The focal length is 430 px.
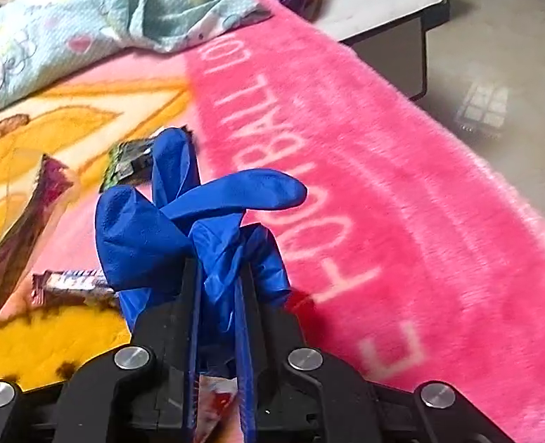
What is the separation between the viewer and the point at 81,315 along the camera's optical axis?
0.802ft

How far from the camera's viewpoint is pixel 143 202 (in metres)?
0.12

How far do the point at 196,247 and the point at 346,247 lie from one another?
138mm

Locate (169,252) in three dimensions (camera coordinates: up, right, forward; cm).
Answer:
(-0.9, -2.9, 12.0)

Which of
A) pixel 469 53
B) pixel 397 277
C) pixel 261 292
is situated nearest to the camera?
pixel 261 292

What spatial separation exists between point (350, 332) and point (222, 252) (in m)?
0.12

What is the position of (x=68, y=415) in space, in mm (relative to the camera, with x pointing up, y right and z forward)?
(-34, -33, 62)

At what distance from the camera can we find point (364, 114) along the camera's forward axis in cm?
31.7

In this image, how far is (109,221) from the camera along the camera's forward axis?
0.394ft

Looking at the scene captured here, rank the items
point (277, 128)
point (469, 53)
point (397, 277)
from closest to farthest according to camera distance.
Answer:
1. point (397, 277)
2. point (277, 128)
3. point (469, 53)

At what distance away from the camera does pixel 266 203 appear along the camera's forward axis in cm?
13.3

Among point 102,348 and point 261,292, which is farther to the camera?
point 102,348

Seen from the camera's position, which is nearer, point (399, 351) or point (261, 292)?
point (261, 292)

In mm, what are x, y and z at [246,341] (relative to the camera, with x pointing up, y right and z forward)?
(-26, -5, 91)

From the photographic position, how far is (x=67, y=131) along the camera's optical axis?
1.298 ft

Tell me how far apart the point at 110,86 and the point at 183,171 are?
1.161ft

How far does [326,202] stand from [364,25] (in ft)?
1.91

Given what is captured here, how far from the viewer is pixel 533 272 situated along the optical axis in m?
0.20

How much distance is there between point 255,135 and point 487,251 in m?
0.19

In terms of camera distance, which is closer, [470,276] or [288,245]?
[470,276]

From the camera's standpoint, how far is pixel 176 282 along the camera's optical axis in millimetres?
122

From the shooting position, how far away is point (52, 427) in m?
0.07

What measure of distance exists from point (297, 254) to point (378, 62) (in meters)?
0.69
